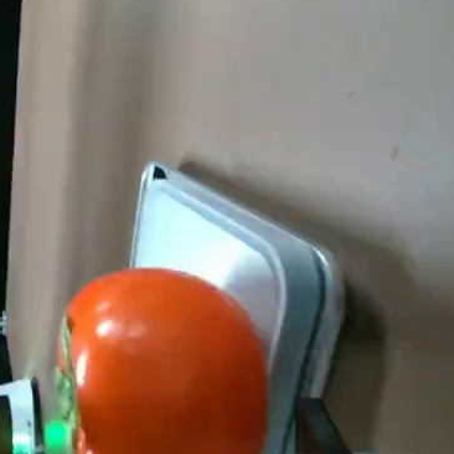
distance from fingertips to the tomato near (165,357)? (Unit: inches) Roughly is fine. 1
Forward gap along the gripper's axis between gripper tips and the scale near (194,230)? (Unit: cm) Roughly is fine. 7
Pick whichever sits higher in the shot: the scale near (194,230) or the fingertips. the scale near (194,230)
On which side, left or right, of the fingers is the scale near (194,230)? right
